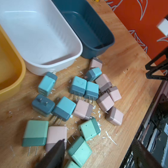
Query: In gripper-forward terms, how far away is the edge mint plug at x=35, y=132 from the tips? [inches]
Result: 3.1 inches
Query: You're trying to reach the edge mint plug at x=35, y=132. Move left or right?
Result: left
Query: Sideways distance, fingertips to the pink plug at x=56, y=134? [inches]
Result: left 3.5 inches
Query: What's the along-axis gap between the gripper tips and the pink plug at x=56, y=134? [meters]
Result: 0.089 meters
